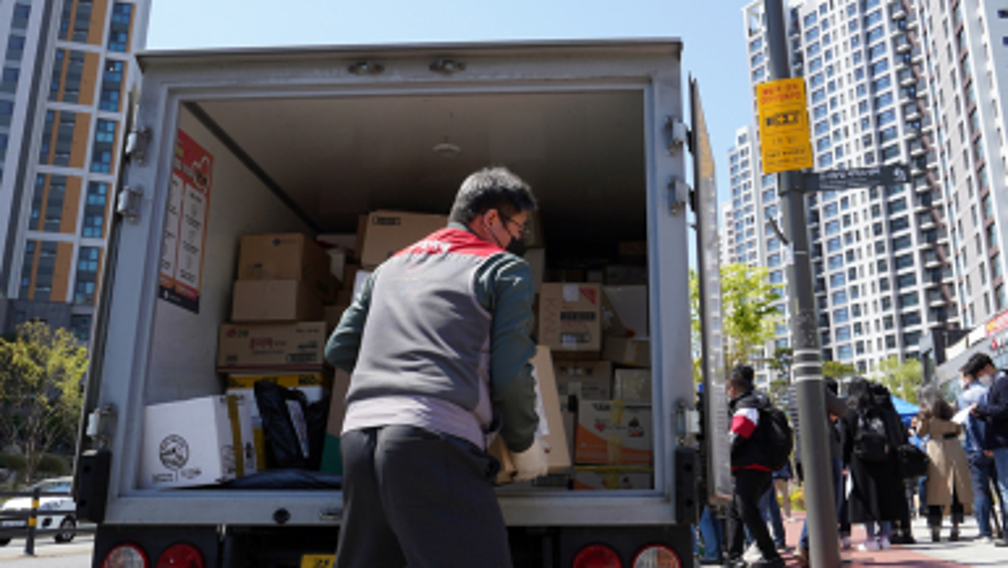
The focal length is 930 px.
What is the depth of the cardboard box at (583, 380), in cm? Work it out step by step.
Opposite edges: (556, 376), (612, 381)
Actual span ~ 30.3 cm
Span in pixels = sqrt((612 - 556)**2 + (381 - 376)**2) = 56 px
Depth = focal length * actual span / span in pixels = 930 * 30.3 / 56 = 503.2 cm
